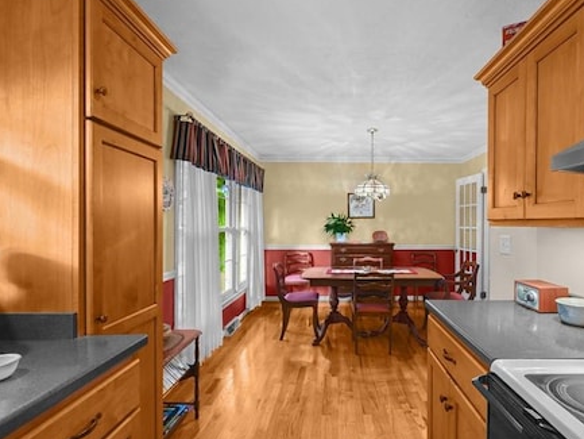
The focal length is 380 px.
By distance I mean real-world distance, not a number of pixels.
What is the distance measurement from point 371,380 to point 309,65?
256 centimetres

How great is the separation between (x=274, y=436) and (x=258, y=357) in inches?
56.7

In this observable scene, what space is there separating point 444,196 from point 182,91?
449cm

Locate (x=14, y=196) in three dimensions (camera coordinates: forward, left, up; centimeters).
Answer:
(149, 96, 8)

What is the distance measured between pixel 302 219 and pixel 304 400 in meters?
3.80

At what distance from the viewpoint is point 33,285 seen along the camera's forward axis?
148cm

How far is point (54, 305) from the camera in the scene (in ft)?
4.82

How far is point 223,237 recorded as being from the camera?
192 inches

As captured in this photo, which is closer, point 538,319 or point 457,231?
point 538,319

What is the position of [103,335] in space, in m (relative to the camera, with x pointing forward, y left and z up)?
(1.51, 0.69, -0.43)

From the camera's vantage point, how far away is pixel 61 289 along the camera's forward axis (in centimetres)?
146

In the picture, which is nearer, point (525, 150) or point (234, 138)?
point (525, 150)

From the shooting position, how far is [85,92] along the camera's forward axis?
1.48m

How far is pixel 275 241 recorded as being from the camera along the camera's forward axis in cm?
641

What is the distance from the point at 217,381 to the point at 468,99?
333 centimetres

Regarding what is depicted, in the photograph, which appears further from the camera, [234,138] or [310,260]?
[310,260]

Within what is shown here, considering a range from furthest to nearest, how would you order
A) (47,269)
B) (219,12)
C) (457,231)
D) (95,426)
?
(457,231), (219,12), (47,269), (95,426)

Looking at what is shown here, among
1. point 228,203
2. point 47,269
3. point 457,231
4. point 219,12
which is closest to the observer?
point 47,269

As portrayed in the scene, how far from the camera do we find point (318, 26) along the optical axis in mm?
2237

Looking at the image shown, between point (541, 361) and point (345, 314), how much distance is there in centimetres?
434

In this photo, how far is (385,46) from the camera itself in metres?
2.43

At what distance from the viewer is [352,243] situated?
578 centimetres

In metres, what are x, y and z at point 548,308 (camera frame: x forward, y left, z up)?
(1.55, -1.16, -0.40)
